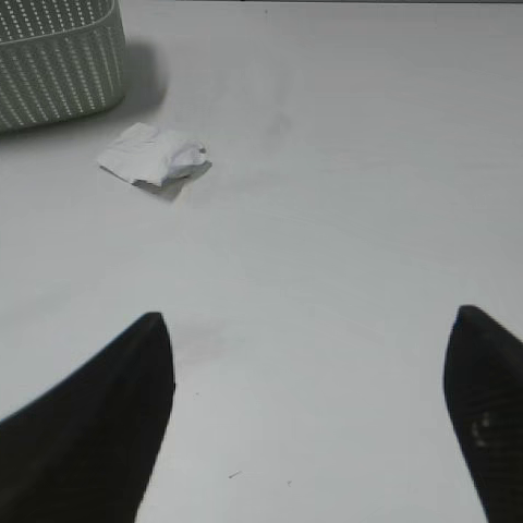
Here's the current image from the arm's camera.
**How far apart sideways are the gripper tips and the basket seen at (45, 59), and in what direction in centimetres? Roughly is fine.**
21 centimeters left.

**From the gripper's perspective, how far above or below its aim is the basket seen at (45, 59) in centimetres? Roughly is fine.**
3 centimeters up.

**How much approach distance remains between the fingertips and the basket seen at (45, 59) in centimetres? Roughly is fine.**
36 centimeters.

